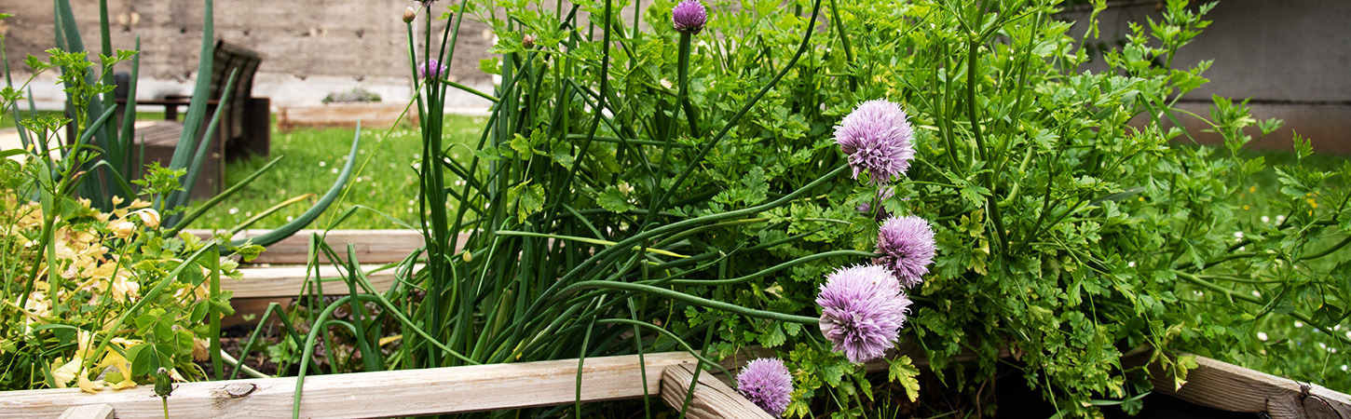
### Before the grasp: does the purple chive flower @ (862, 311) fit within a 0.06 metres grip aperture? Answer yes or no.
yes

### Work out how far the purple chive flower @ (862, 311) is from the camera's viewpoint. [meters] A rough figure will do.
0.43

